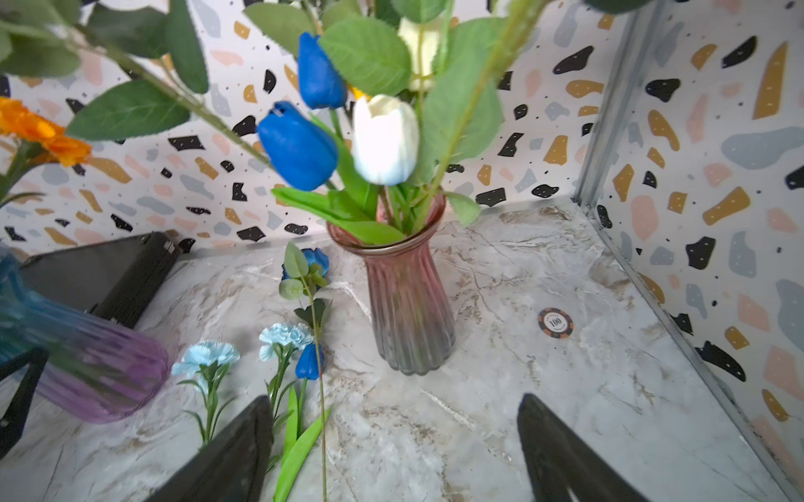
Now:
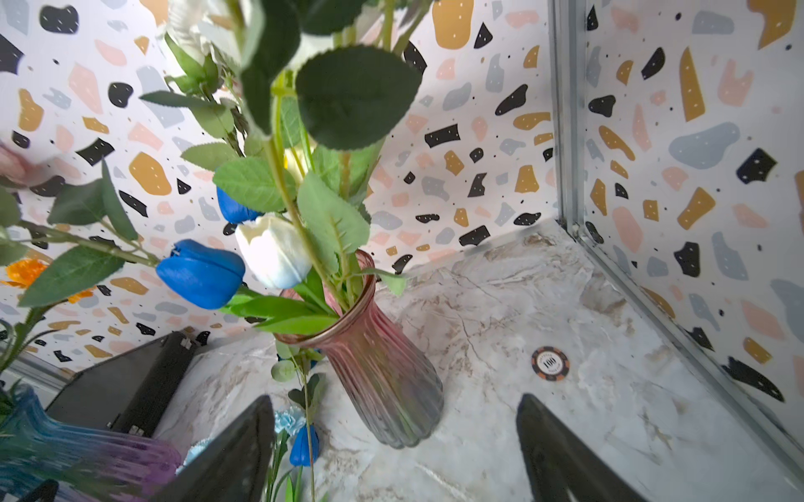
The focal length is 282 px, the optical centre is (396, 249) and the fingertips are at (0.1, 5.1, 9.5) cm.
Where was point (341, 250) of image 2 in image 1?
[447, 158]
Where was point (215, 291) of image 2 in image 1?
[315, 169]
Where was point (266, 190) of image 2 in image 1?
[380, 69]
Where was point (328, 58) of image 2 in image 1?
out of view
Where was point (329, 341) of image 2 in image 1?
[381, 259]
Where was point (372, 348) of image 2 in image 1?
[408, 278]
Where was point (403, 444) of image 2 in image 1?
[413, 371]
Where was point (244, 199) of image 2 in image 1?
[352, 73]
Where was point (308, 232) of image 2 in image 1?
[421, 128]
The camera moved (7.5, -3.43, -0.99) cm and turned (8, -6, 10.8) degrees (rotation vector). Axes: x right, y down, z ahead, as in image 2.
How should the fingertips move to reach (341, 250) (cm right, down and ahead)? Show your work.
Same point in image 1: (447, 158)
Lens distortion: small
Corrected for the turn = (447, 158) rotated by (-8, 6, -10.8) degrees = (461, 188)
Parallax in x = 461 - 341 = 120 px
Pixels from centre = 461 - 396 = 65 px
Depth = (focal length × move right - pixels from centre × move ahead) / parallax = (282 × 7.5 - 65 × (-0.99)) / 120 = (2115 - (-64.35)) / 120 = 2179.35 / 120 = 18.2 cm
Right of the camera = (x - centre x) × depth / focal length = (341 - 396) × 18.2 / 282 = -3.5 cm
Down from the camera = (y - centre y) × depth / focal length = (250 - 249) × 18.2 / 282 = 0.1 cm
Offset = (right, down, depth) - fingertips = (-3.5, 0.1, 18.2) - (0.1, 5.1, 9.5) = (-3.6, -5.0, 8.7) cm
Between the fingers? no
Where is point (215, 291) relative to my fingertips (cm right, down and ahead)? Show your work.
Same point in image 1: (315, 169)
Lens distortion: small
Corrected for the turn = (315, 169) rotated by (-8, 6, -10.8) degrees = (338, 224)
Parallax in x = 338 - 215 = 123 px
Pixels from centre = 338 - 396 = -58 px
Depth = (focal length × move right - pixels from centre × move ahead) / parallax = (282 × 7.5 - (-58) × (-0.99)) / 123 = (2115 - 57.42) / 123 = 2057.58 / 123 = 16.7 cm
Right of the camera = (x - centre x) × depth / focal length = (215 - 396) × 16.7 / 282 = -10.7 cm
Down from the camera = (y - centre y) × depth / focal length = (291 - 249) × 16.7 / 282 = 2.5 cm
Offset = (right, down, depth) - fingertips = (-10.7, 2.5, 16.7) - (0.1, 5.1, 9.5) = (-10.8, -2.6, 7.2) cm
Between the fingers? no
